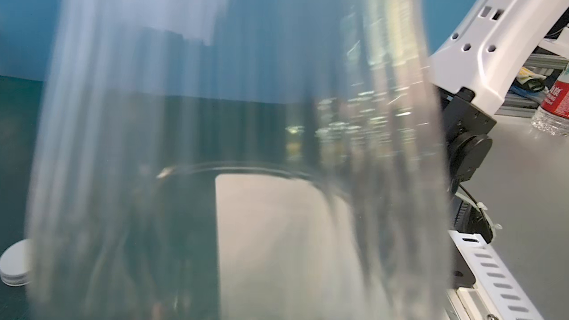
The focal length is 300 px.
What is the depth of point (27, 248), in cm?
24.3
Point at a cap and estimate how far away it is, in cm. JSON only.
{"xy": [14, 263], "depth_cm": 25.7}
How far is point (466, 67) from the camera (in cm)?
25.9
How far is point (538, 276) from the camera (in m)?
0.31
